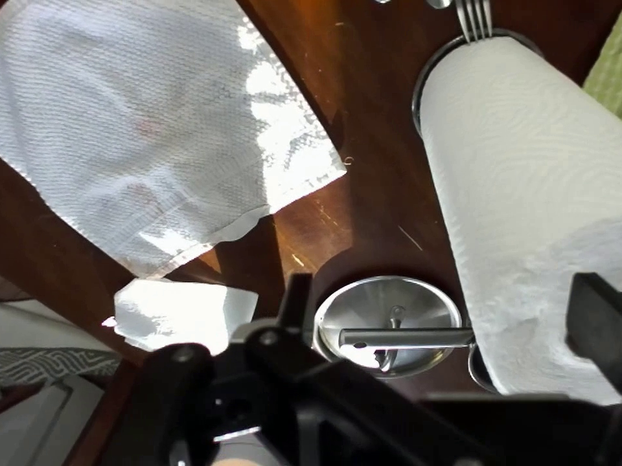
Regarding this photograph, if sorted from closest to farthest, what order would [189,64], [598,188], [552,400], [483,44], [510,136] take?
[552,400] < [598,188] < [510,136] < [483,44] < [189,64]

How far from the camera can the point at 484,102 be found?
289 mm

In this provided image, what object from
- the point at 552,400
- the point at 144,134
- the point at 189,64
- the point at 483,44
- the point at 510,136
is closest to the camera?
the point at 552,400

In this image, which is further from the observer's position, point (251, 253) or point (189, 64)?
point (251, 253)

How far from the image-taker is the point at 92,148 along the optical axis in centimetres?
48.1

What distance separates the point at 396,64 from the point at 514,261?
0.902 feet

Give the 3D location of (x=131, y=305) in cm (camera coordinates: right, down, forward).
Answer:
(-21.3, 8.7, 59.1)

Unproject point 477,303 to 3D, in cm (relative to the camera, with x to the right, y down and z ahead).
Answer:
(7.8, 3.3, 21.6)

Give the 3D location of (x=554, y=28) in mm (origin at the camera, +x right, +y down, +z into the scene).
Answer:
(205, -173, 385)

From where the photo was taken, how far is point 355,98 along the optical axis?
0.43m

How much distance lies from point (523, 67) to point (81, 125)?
39.0cm

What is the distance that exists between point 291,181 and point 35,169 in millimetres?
253

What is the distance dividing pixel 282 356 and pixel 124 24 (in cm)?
39.0

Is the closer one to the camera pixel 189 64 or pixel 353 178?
pixel 189 64

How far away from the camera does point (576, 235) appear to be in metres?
0.17

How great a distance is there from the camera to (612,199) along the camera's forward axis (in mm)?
172

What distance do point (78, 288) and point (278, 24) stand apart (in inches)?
15.90

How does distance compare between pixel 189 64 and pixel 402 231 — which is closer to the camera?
pixel 189 64

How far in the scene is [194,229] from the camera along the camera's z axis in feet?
1.74

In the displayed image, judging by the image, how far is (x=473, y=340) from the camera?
499 mm

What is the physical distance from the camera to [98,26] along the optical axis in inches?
16.22

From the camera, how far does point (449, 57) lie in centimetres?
38.9

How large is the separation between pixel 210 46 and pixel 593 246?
1.147ft
